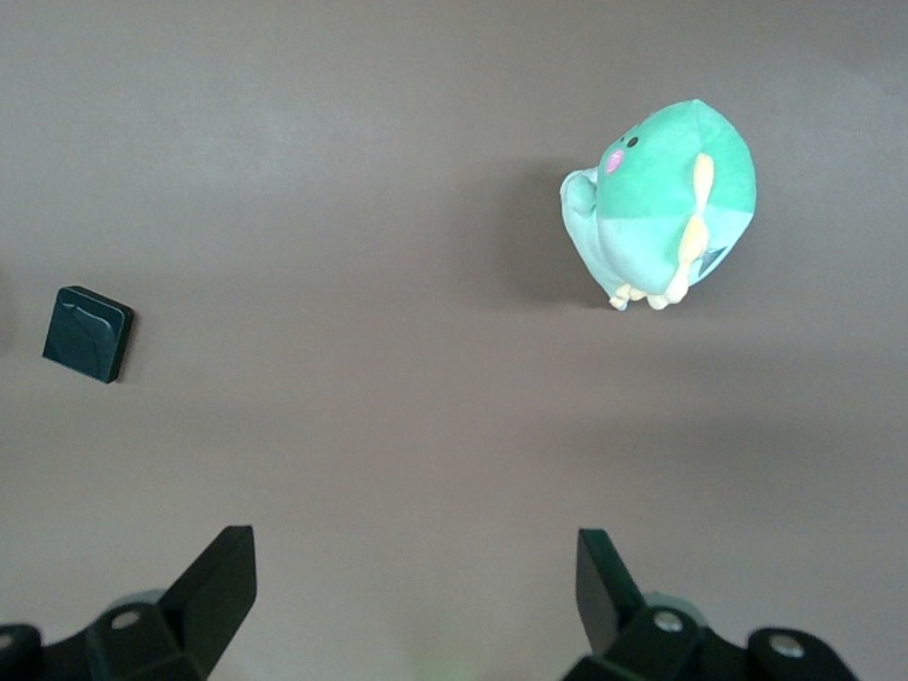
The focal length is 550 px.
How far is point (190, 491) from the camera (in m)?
0.606
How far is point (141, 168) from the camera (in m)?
0.533
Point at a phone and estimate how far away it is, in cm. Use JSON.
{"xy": [88, 334], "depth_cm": 55.7}
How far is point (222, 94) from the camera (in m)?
0.514
